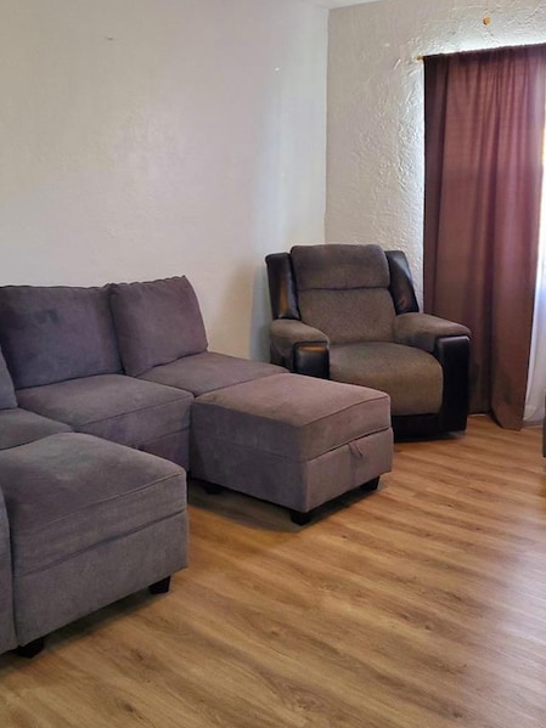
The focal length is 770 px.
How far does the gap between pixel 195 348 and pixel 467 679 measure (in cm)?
222

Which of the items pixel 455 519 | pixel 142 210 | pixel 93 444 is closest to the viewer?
pixel 93 444

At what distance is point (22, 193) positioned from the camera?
11.5 ft

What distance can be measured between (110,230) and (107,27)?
1.00 metres

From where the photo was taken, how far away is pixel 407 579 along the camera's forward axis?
2.74 metres

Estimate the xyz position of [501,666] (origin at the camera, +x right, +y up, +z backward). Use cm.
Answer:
(65, -85, -227)

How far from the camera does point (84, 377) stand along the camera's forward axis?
3515mm

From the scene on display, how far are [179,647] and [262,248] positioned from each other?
2.89m

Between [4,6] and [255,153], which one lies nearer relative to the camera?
[4,6]

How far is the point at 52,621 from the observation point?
2281mm

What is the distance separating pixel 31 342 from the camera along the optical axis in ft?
10.9

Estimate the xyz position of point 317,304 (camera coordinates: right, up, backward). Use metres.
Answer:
(0.26, 0.35, -4.47)

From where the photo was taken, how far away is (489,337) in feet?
14.9

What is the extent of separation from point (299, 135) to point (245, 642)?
3421 mm

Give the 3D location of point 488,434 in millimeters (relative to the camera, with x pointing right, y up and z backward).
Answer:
(1196, -386, -4367)

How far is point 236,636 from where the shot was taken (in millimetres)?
2404

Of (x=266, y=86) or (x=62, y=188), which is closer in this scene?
(x=62, y=188)

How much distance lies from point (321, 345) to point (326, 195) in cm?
168

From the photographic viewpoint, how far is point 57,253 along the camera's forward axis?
3694 mm

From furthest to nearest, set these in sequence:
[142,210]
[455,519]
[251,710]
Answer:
[142,210], [455,519], [251,710]

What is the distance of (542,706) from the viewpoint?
2108 millimetres

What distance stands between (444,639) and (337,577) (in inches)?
18.2

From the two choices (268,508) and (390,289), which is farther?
(390,289)
